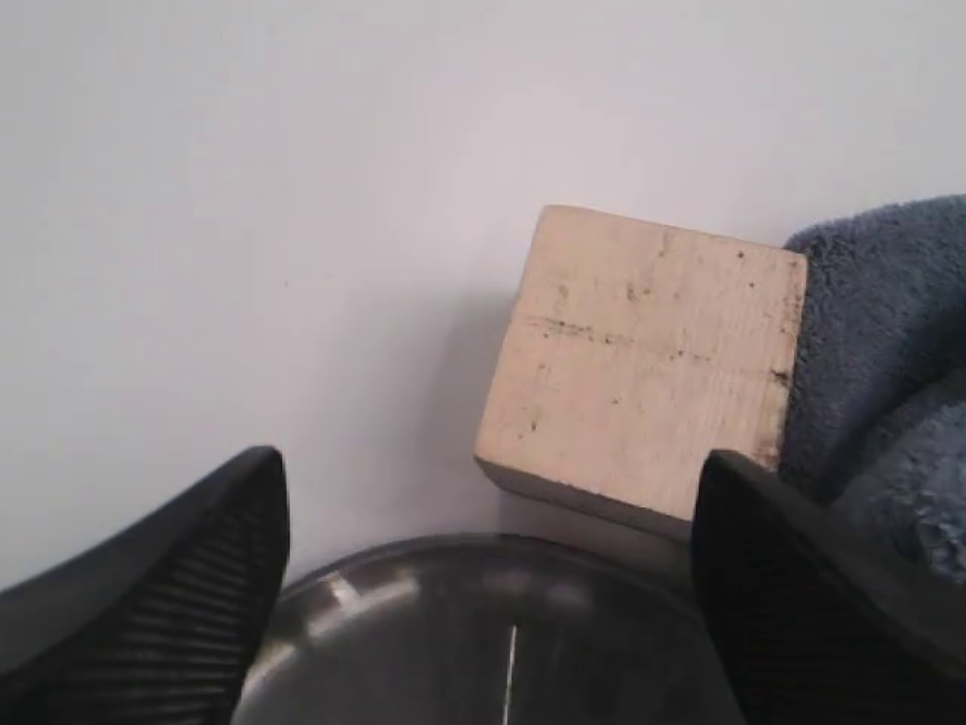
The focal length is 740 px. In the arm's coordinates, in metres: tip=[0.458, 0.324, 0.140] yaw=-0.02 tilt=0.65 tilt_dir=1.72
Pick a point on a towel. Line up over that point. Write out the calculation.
Towel: pixel (883, 348)
Going straight down, the gripper lands at: (528, 546)
Offset right in the picture ≈ 0.103 m
Offset up in the picture ≈ 0.056 m
Picture right, in the arm's axes = (cos(yaw), sin(yaw)) = (cos(-0.02), sin(-0.02)) = (1.000, -0.020)
Picture up, in the arm's axes = (-sin(yaw), cos(yaw)) = (0.020, 1.000)
Move = offset right × picture right + offset up × picture up = 0.103 × (1.000, -0.020) + 0.056 × (0.020, 1.000) = (0.104, 0.054) m
New position = tip + move = (0.458, 0.324) + (0.104, 0.054) = (0.562, 0.378) m
Distance to move = √(0.104² + 0.054²) = 0.117 m
Lined up already (within 0.02 m)? 0.117 ≥ 0.02, so no
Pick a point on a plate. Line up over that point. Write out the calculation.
Plate: pixel (498, 636)
Going straight down, the gripper lands at: (528, 546)
Offset right in the picture ≈ -0.010 m
Offset up in the picture ≈ -0.028 m
Picture right, in the arm's axes = (cos(yaw), sin(yaw)) = (cos(-0.02), sin(-0.02)) = (1.000, -0.020)
Picture up, in the arm's axes = (-sin(yaw), cos(yaw)) = (0.020, 1.000)
Move = offset right × picture right + offset up × picture up = -0.010 × (1.000, -0.020) + (-0.028) × (0.020, 1.000) = (-0.011, -0.028) m
New position = tip + move = (0.458, 0.324) + (-0.011, -0.028) = (0.447, 0.296) m
Distance to move = √((-0.011)² + (-0.028)²) = 0.030 m
Lined up already (within 0.02 m)? 0.030 ≥ 0.02, so no
